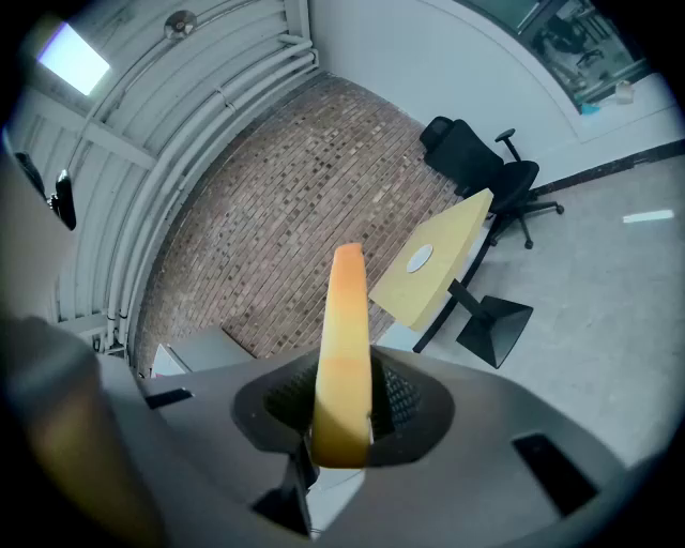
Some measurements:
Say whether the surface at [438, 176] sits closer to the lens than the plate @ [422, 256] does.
No

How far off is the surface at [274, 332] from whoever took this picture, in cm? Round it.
It's 128cm away.

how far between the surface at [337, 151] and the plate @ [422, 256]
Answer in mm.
It's about 1209mm.

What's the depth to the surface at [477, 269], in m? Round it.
About 1.32m from the camera.

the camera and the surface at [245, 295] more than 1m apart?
Yes

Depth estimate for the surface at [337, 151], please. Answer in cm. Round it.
The depth is 125cm.

